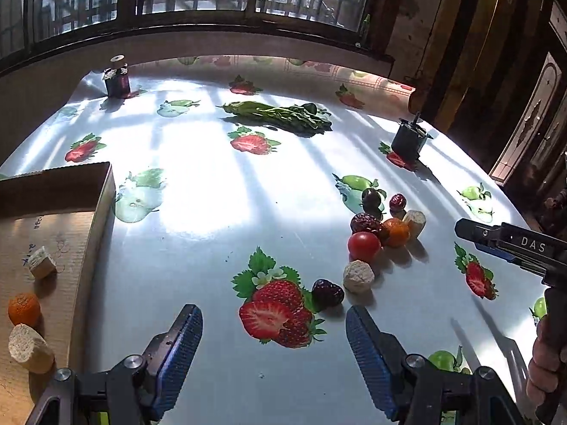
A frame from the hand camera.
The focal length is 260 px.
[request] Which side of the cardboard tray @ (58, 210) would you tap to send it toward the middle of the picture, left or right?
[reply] Left.
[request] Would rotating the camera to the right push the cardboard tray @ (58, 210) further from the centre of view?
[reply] Yes.
